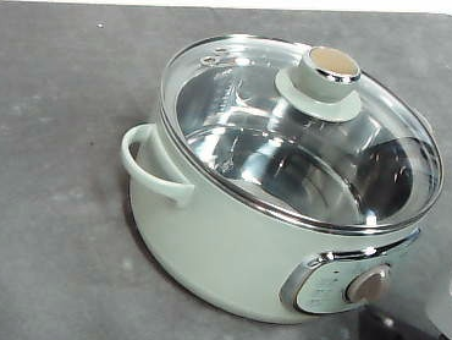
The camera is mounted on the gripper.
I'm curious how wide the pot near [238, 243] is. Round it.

Somewhere near 21 cm.

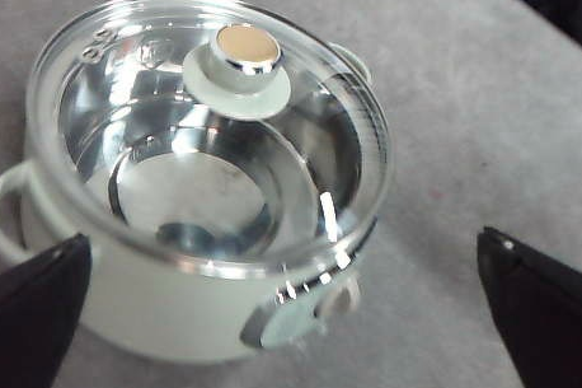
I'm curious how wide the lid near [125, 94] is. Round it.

Somewhere near 23 cm.

